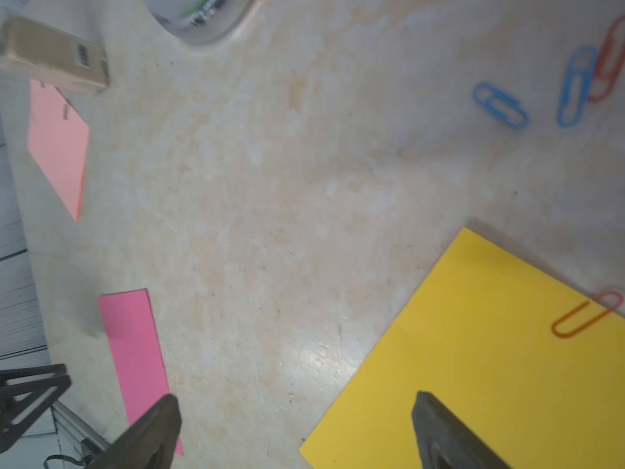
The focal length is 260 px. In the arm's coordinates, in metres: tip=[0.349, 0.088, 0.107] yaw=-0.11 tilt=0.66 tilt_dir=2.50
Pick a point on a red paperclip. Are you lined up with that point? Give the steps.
Red paperclip: at (587, 315)
Going straight down, the gripper lands at: (379, 316)
Gap right in the image ≈ 0.091 m
Gap up in the image ≈ 0.021 m
Image right, in the arm's axes = (cos(yaw), sin(yaw)) = (cos(-0.11), sin(-0.11)) = (0.994, -0.110)
Image up, in the arm's axes = (-sin(yaw), cos(yaw)) = (0.110, 0.994)
Move = gap right × image right + gap up × image up = 0.091 × (0.994, -0.110) + 0.021 × (0.110, 0.994) = (0.093, 0.011) m
New position = tip + move = (0.349, 0.088) + (0.093, 0.011) = (0.442, 0.099) m
Distance to move = √(0.093² + 0.011²) = 0.094 m
Lined up (within 0.02 m)? 0.094 ≥ 0.02, so no
